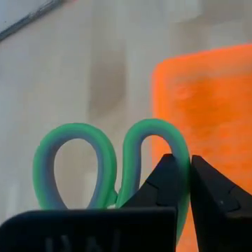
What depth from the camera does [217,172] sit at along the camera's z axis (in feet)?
0.261

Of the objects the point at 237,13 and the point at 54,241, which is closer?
the point at 54,241

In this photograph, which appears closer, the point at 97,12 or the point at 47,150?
the point at 47,150

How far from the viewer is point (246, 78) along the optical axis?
0.701 feet

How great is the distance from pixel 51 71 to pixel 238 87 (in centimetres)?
22.8

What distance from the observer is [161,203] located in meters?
0.061

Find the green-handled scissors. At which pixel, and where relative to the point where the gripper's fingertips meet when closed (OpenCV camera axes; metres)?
(111, 164), offset (-0.035, -0.002, 0.003)

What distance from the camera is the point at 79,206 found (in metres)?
0.242

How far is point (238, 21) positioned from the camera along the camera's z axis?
0.238m

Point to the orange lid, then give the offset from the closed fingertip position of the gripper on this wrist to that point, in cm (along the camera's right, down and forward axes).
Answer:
[240, 133], offset (7.9, -1.3, 9.4)

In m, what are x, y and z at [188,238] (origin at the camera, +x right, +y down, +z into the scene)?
(0.054, 0.097, 0.187)

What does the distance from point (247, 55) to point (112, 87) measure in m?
0.153

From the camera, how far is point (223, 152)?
0.200 meters

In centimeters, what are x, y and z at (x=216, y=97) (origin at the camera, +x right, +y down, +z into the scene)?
(9.1, -2.9, 21.9)

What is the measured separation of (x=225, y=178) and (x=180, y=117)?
15.6cm

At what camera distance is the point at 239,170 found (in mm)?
191

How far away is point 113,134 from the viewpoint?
252 millimetres

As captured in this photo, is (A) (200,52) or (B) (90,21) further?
(B) (90,21)

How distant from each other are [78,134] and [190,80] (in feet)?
0.525
